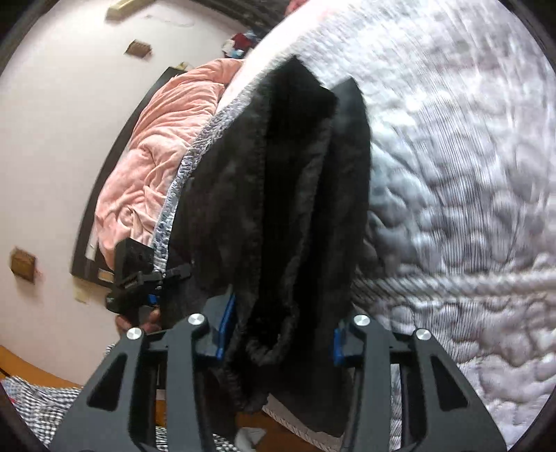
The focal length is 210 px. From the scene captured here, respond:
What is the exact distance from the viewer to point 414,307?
118 mm

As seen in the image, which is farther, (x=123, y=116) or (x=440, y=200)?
(x=123, y=116)

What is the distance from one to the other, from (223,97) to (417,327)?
1.290 metres

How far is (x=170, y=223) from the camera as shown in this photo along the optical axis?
2.380ft

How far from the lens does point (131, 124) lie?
1253 millimetres

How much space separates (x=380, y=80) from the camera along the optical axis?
0.182 metres

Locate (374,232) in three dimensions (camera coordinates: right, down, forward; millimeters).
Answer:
(74, 3, 154)

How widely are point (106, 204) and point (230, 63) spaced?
3.772 feet

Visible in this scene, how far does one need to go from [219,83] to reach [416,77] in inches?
49.79

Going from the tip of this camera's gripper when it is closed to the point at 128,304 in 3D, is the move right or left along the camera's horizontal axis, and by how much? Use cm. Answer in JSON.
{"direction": "left", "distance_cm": 22.3}

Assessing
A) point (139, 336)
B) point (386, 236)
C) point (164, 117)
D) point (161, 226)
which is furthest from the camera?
point (164, 117)

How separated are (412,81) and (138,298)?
1.447 ft

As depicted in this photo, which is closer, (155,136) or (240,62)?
(155,136)

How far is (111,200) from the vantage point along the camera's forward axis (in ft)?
2.227

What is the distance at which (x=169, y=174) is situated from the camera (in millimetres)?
737

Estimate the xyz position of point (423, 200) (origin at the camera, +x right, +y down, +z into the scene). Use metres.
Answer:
(0.103, -0.021, 0.127)

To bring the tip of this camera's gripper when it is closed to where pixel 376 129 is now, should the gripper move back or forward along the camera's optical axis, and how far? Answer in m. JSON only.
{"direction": "forward", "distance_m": 0.042}

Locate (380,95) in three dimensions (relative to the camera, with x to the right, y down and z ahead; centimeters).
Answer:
(10.9, -14.5, 17.7)

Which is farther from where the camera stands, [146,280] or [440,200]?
[146,280]

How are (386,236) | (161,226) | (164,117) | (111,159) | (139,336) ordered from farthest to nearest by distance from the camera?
1. (111,159)
2. (164,117)
3. (161,226)
4. (386,236)
5. (139,336)

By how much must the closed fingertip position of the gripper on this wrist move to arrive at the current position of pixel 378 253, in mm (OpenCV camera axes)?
(74, -18, 18)

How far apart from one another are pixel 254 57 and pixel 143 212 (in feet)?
3.168

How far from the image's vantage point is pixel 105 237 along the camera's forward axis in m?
0.627

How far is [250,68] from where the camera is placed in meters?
0.812

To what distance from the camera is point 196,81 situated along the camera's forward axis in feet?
3.329

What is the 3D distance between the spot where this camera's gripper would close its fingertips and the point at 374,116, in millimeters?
183

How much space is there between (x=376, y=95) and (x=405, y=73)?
0.049 m
